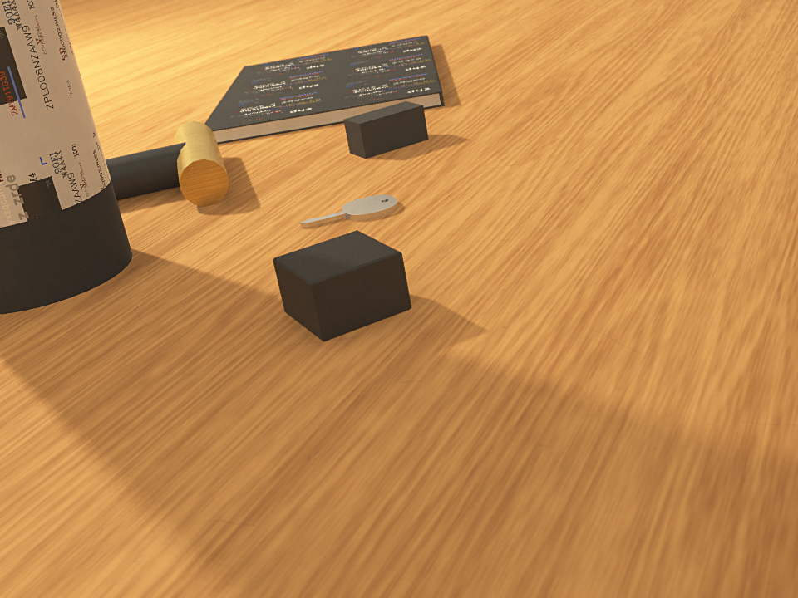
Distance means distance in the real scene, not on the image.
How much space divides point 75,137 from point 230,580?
26.9cm

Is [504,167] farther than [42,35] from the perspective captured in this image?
Yes

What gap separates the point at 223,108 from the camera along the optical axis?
761 mm

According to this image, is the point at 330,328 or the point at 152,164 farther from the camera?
the point at 152,164

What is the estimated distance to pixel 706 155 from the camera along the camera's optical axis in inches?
19.68

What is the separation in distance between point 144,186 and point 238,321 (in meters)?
0.22

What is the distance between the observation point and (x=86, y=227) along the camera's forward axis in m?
0.47

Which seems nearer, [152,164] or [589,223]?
[589,223]

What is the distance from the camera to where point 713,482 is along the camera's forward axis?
0.26 meters

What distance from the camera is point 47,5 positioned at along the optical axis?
0.44 m

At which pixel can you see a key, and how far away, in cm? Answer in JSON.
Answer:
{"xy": [359, 210], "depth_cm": 50.2}

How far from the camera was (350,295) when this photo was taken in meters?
0.37

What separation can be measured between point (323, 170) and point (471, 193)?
119 millimetres

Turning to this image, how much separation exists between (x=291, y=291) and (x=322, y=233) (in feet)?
0.34

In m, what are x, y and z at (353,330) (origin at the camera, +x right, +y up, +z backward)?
(-0.017, -0.012, -0.380)

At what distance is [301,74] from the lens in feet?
2.75

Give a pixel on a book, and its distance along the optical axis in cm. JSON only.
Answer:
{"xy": [326, 89], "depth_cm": 76.2}

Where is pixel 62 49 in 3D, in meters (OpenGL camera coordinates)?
(-0.149, 0.111, -0.451)

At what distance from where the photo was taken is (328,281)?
36.8 centimetres
